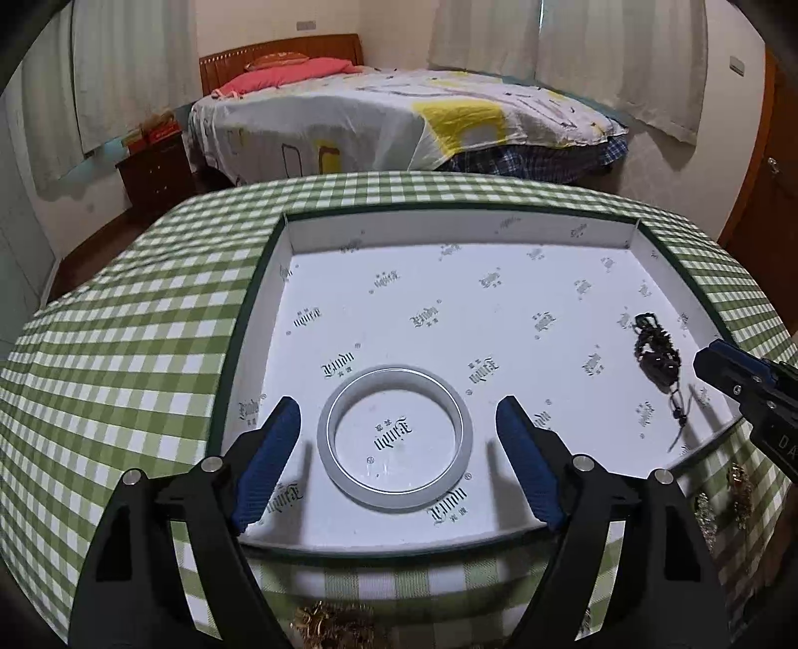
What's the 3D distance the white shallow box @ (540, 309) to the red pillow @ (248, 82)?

80.1 inches.

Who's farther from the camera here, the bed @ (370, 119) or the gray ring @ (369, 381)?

The bed.

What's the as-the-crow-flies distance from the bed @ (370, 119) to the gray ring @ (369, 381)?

17.6 inches.

